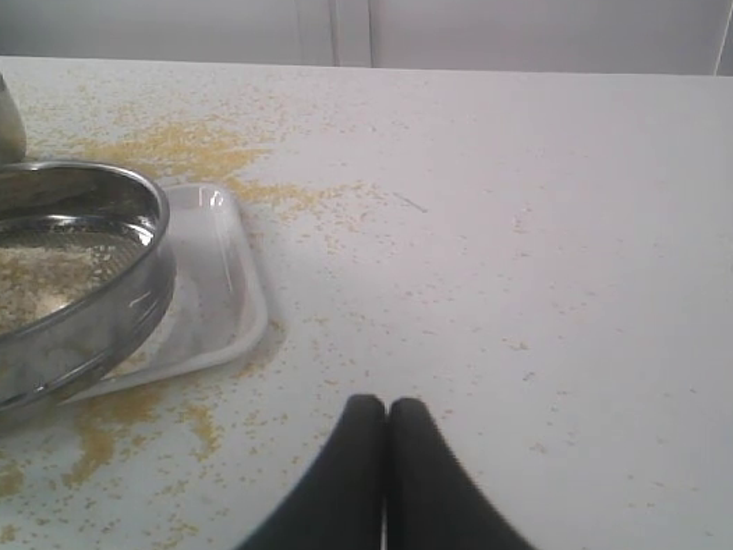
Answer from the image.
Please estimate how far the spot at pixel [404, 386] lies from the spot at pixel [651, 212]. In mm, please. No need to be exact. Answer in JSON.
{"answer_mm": 232}
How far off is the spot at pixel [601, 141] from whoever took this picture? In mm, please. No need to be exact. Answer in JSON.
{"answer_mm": 551}
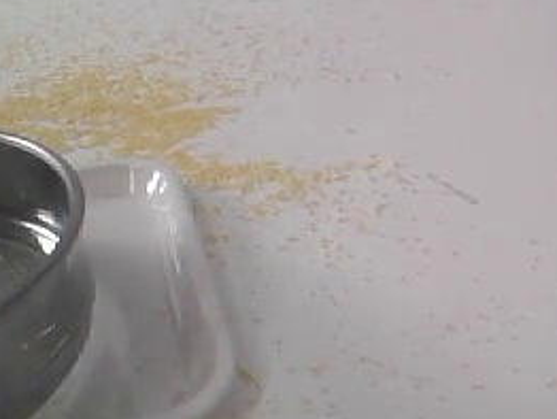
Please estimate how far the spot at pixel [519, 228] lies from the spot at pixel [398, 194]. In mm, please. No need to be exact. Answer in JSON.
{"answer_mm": 63}
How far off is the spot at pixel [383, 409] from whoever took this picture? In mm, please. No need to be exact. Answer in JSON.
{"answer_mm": 368}
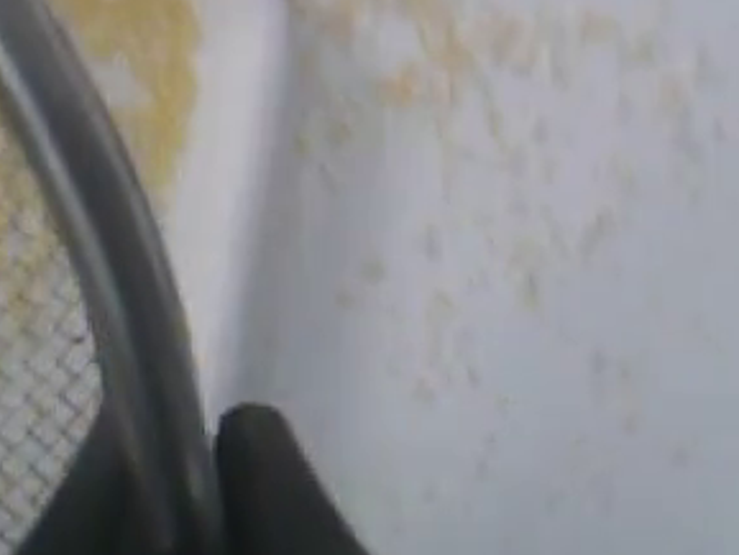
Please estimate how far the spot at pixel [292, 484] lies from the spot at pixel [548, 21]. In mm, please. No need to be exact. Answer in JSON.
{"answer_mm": 175}
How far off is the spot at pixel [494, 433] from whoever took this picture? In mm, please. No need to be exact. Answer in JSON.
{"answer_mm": 258}
